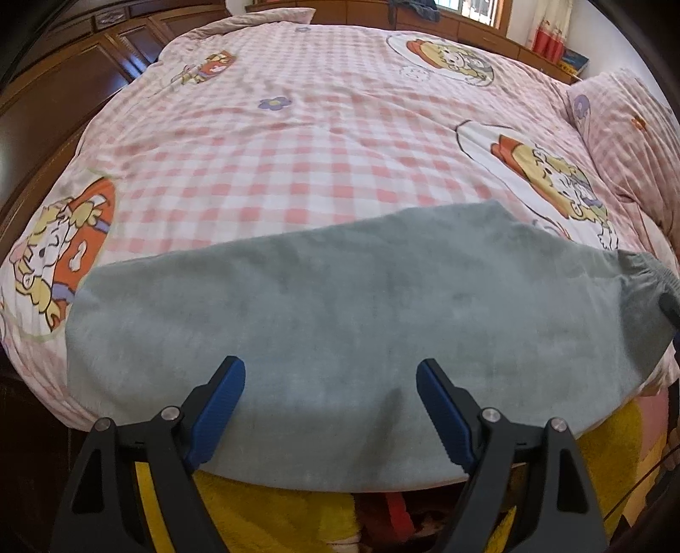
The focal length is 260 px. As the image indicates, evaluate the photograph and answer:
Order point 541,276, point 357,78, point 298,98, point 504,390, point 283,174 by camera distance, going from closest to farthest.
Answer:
point 504,390 → point 541,276 → point 283,174 → point 298,98 → point 357,78

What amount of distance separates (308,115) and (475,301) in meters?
0.318

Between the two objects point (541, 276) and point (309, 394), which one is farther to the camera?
point (541, 276)

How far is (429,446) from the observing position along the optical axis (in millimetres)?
121

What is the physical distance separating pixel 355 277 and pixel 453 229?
3.63 inches

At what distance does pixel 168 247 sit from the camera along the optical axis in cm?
18.4

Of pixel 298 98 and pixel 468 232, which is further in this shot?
pixel 298 98

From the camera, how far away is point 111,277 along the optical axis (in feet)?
0.527

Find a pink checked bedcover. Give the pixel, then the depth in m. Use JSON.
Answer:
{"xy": [298, 162], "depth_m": 0.236}

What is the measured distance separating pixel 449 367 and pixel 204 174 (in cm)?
27.9

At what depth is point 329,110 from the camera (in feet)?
1.021

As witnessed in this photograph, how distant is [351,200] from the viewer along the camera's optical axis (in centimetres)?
20.7

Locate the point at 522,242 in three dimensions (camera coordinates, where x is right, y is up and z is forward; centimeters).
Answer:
(17.2, 4.3, 18.0)

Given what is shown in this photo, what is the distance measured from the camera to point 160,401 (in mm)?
120

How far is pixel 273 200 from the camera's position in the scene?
0.206 m

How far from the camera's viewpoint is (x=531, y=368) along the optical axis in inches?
5.47

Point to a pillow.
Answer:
(629,141)

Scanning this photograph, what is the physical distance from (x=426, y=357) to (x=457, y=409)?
0.220 ft

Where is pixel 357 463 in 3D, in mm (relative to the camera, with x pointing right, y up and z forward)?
(15, -94, 119)
